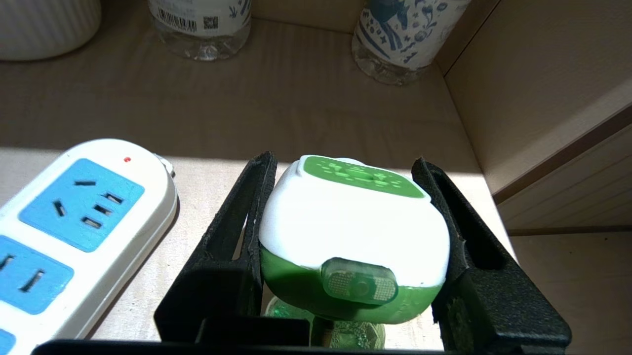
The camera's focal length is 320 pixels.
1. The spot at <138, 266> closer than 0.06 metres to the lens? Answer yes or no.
No
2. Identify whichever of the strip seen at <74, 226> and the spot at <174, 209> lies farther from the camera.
The farther one is the spot at <174, 209>.
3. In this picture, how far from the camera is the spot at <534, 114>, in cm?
The depth is 20 centimetres.
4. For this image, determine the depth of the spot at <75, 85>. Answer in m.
The depth is 0.20 metres.
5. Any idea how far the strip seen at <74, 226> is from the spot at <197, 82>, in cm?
roughly 13 centimetres
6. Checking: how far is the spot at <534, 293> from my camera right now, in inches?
It's 3 inches away.
